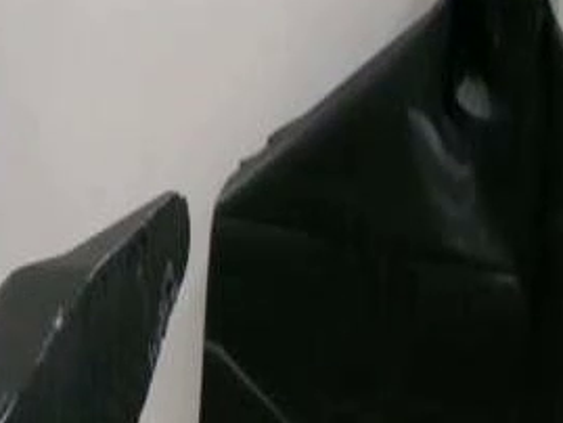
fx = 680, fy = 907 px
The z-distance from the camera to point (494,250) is 15in.
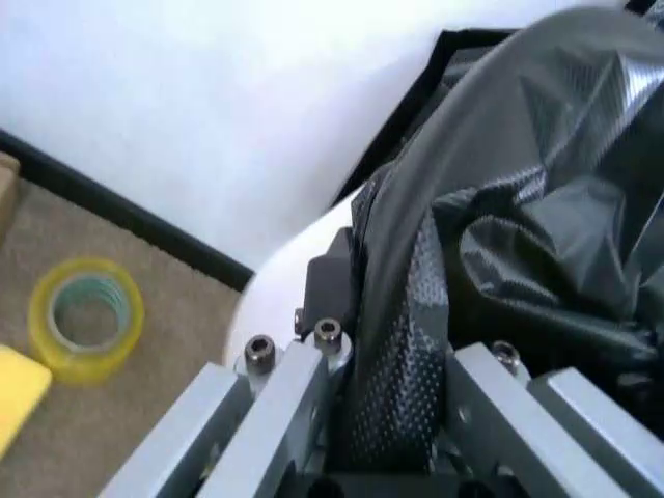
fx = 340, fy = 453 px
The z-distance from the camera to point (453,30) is 14in.
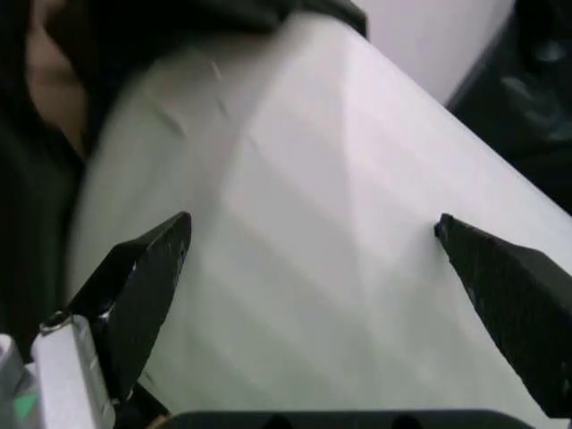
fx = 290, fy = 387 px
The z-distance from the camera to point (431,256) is 5in.
